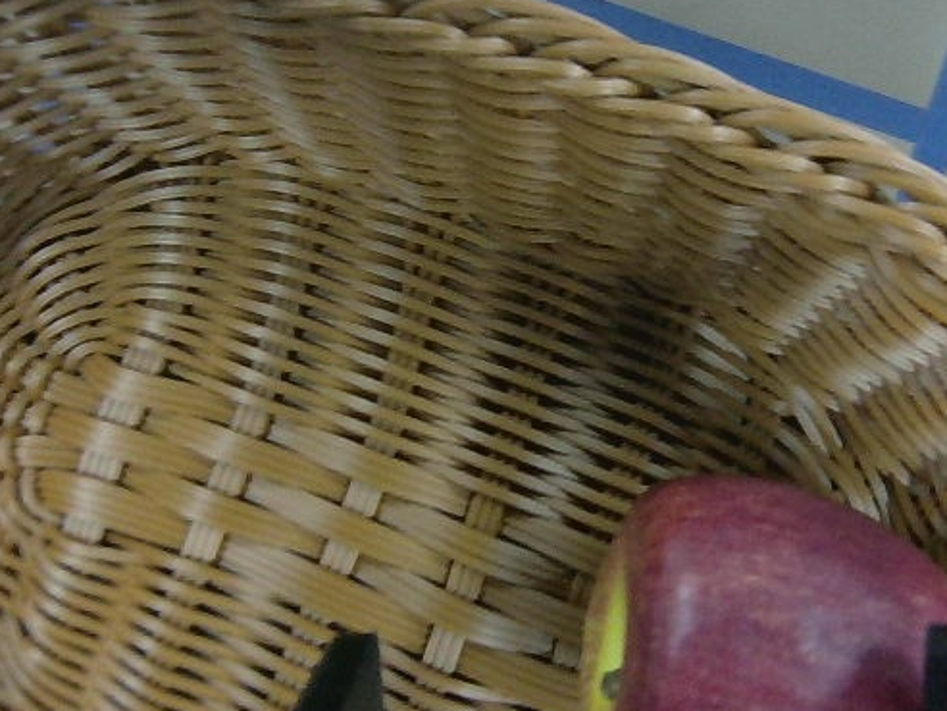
The sideways correction needed to align the end effector with the red apple seen at (x=759, y=615) is 20 mm to the right.
In camera coordinates, the red apple seen at (x=759, y=615) has a depth of 159 mm.
The gripper's vertical error to the red apple seen at (x=759, y=615), expressed in its own frame, is 7 mm up.
